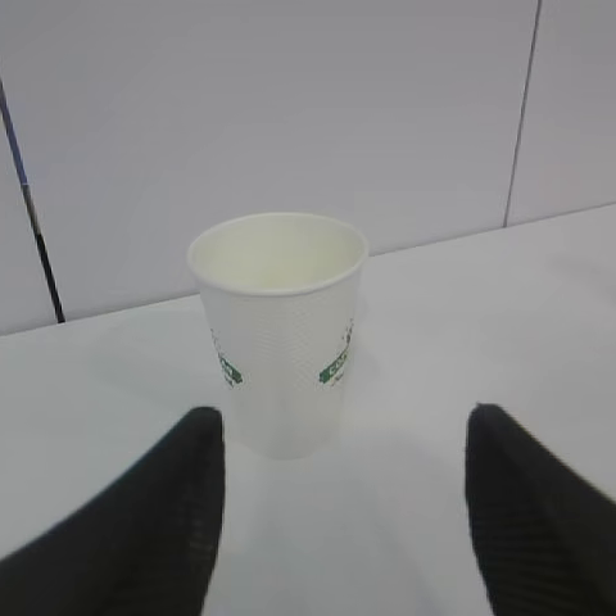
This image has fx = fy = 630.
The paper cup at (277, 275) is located 26.6 cm from the end effector's fingertips.
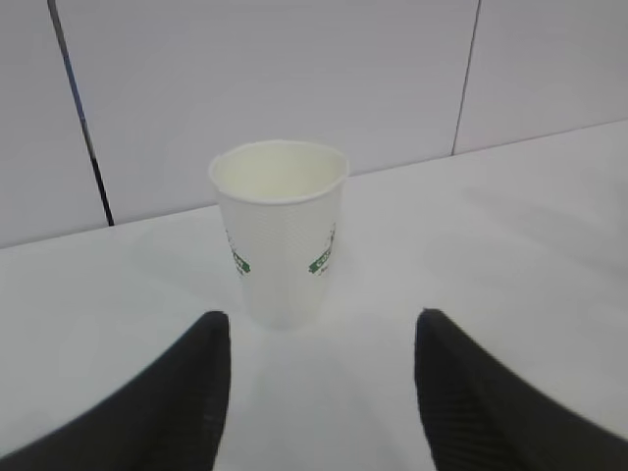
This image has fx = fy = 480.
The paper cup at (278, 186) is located 26.5 cm from the end effector's fingertips.
